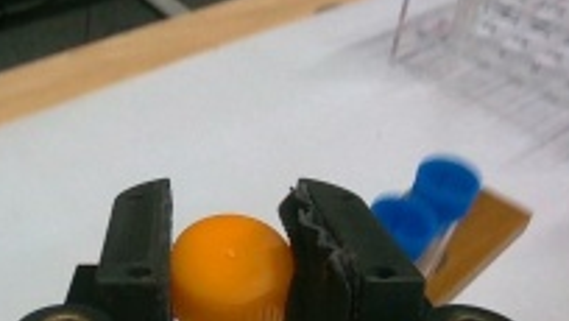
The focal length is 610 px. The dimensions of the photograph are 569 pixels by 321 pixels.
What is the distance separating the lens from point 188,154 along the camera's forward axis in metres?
0.364

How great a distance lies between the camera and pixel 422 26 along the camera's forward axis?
452 mm

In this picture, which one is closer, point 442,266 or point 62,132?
point 442,266

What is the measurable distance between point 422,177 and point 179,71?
0.299 m

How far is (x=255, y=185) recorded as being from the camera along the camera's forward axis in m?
0.347

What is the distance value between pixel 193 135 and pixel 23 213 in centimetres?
11.8

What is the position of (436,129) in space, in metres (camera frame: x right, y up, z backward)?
(0.093, 0.018, -0.408)

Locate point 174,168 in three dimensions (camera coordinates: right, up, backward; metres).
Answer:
(-0.065, -0.005, -0.352)

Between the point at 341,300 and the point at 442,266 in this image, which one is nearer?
the point at 341,300

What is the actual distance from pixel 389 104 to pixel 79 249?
0.232 metres

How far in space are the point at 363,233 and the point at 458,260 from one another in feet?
0.394

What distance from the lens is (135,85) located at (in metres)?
0.421

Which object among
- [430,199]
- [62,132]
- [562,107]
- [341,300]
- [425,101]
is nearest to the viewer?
[341,300]

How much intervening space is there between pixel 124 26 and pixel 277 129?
1.529 m

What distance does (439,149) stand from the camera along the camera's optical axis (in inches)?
15.45

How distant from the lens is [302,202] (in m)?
0.098

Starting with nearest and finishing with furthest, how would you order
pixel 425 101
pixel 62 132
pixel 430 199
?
pixel 430 199, pixel 62 132, pixel 425 101

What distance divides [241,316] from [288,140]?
296 mm

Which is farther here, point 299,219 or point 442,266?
point 442,266

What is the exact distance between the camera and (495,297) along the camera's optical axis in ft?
0.990

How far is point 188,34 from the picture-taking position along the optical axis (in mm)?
525

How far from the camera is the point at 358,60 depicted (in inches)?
18.58

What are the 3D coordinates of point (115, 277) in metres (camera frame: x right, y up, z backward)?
(-0.021, -0.015, -0.074)
